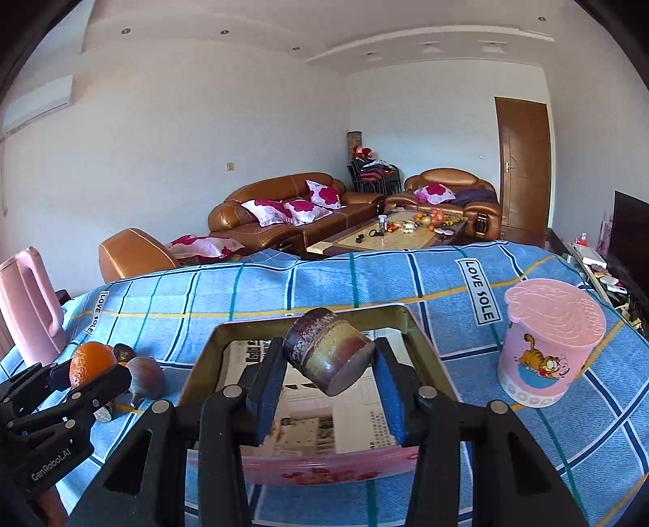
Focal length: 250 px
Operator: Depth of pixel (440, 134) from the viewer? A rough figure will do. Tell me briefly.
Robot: Maybe 3.2 meters.
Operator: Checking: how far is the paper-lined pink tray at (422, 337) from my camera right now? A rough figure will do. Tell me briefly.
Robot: 0.2 meters.
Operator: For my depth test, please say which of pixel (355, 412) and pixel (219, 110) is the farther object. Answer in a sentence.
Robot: Pixel (219, 110) is the farther one.
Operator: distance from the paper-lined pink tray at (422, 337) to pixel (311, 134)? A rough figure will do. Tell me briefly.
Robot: Somewhere around 3.8 meters.
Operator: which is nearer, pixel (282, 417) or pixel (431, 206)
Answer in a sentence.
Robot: It's pixel (282, 417).
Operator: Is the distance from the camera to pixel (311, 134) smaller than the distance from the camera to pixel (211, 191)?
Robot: No
